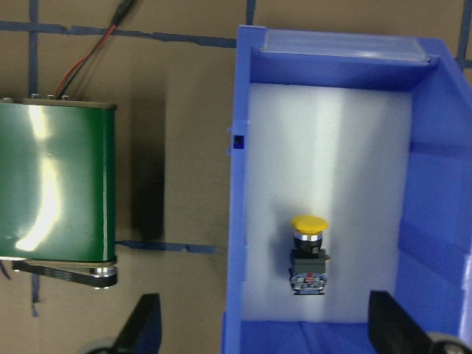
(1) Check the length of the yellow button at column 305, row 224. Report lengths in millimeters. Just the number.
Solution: 39
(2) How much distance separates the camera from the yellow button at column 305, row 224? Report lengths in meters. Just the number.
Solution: 0.360
